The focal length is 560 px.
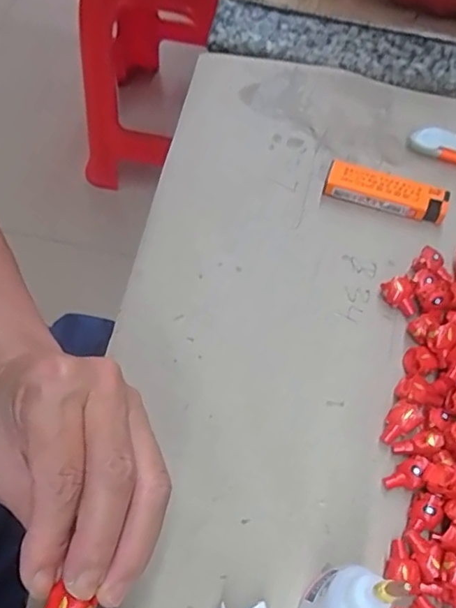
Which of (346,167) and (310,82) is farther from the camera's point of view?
(310,82)

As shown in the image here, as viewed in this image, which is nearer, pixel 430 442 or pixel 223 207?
pixel 430 442

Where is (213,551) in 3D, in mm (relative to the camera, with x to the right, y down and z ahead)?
(-7, 125, 268)

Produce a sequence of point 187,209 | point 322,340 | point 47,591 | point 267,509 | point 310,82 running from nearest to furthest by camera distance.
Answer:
point 47,591 < point 267,509 < point 322,340 < point 187,209 < point 310,82

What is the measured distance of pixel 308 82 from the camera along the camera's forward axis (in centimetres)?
44.3

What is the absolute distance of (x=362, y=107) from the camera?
1.435 feet

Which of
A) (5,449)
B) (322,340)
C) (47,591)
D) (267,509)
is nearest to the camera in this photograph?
(47,591)

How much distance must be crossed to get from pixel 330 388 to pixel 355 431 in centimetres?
2.9

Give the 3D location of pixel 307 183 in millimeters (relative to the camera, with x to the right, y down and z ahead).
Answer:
(54, -80, 397)

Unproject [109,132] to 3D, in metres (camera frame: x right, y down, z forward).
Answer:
(-0.240, -0.341, 1.202)

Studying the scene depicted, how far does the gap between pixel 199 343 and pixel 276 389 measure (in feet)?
0.17

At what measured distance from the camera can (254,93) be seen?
438mm

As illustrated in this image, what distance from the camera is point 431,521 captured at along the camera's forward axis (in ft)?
0.90

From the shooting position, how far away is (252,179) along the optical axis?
0.40 metres

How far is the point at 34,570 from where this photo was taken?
18.3 cm

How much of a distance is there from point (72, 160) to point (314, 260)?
220.6cm

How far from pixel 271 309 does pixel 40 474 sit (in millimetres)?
189

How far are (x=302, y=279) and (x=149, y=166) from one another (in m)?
0.91

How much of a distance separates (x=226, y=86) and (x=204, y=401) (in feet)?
0.82

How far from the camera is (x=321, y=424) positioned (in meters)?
0.31

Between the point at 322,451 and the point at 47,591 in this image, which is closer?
the point at 47,591

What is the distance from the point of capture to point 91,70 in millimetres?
1124

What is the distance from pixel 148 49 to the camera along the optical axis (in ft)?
4.76
